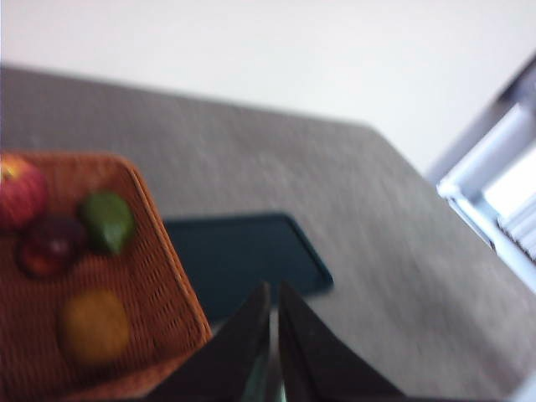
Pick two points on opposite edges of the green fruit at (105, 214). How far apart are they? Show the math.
Actual size ≈ 7.2 cm
Opposite edges: (97, 193), (120, 251)
Apparent size = √((120 − 97)² + (251 − 193)²) = 62 px
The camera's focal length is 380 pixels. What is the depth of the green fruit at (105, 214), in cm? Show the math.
Distance = focal length × actual size ÷ apparent size = 380 × 7.2 ÷ 62 = 44.1 cm
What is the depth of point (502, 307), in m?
0.788
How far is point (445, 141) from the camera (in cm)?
159.9
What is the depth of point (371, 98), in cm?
114.4
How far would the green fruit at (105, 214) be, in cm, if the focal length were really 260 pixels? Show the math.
Distance = focal length × actual size ÷ apparent size = 260 × 7.2 ÷ 62 = 30.2 cm
